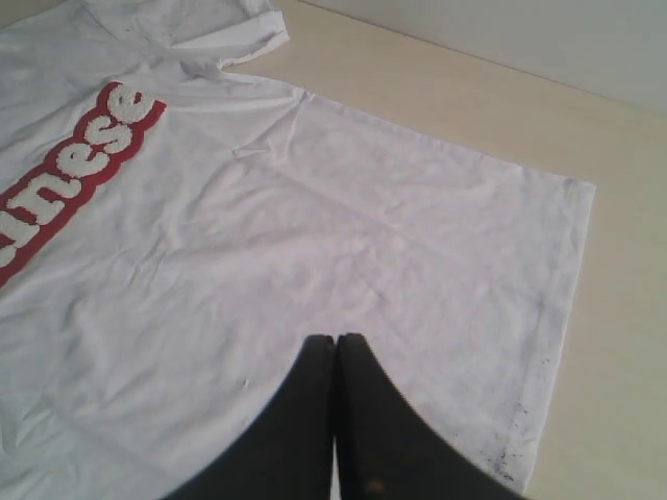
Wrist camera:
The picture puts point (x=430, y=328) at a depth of 39 cm.
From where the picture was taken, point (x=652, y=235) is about 44 cm away.
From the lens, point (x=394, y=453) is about 7 cm away.
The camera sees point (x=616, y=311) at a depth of 40 cm.
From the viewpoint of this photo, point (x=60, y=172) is 46 cm away.
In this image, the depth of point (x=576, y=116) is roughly 51 cm.
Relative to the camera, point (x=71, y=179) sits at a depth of 46 cm.
